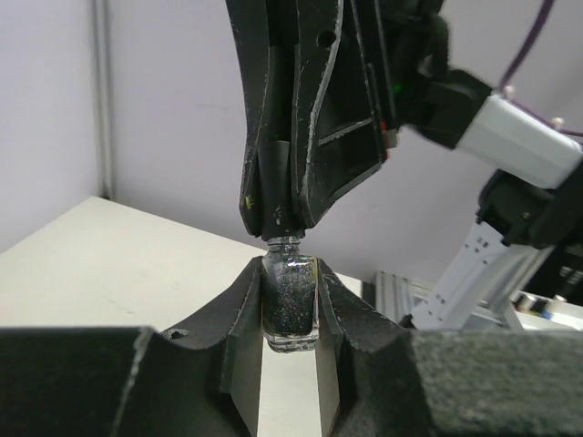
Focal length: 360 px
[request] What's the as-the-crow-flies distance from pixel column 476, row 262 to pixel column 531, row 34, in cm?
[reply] 40.3
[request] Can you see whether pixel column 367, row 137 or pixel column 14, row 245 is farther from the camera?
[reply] pixel column 14, row 245
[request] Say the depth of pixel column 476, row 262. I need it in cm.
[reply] 47.6
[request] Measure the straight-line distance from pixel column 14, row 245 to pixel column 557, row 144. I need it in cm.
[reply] 88.9
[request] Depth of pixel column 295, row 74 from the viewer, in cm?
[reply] 14.3
